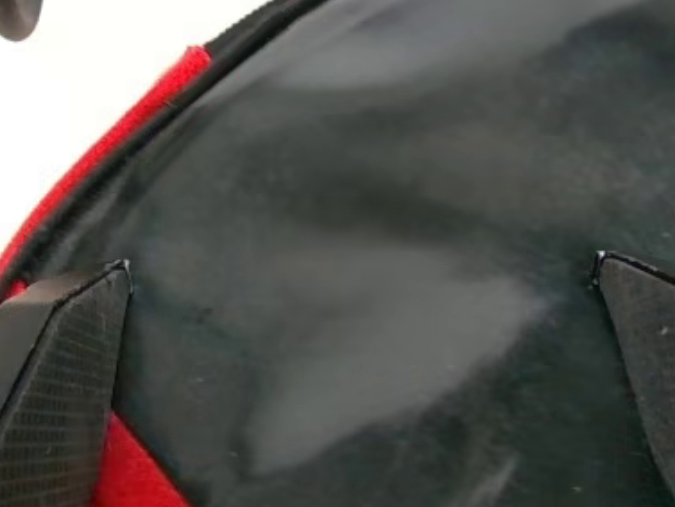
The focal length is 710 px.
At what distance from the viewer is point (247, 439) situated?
95 mm

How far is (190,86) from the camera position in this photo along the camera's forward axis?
118 millimetres

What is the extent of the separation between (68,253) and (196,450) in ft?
0.12

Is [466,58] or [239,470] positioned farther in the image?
[466,58]

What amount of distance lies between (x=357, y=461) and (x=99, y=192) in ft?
0.19

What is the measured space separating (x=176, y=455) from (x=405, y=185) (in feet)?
0.18

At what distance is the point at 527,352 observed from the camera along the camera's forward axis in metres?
0.10

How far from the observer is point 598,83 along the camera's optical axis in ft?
0.41

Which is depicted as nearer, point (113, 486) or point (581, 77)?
point (113, 486)

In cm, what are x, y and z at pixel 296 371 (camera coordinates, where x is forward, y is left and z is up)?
(10.1, 0.6, -1.7)

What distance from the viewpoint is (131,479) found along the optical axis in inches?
3.51

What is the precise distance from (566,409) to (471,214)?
0.03 metres

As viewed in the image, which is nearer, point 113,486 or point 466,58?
point 113,486

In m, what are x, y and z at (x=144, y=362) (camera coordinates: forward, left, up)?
(0.099, 0.028, -0.015)

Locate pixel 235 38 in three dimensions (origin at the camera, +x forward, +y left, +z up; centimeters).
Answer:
(12.2, 1.8, 3.8)

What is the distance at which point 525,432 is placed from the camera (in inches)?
3.85

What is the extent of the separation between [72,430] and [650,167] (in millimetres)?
97

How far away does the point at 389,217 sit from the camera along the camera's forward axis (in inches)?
4.41

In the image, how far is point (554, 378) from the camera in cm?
10.2

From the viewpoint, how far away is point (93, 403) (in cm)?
8.6

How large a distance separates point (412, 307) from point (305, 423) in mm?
24
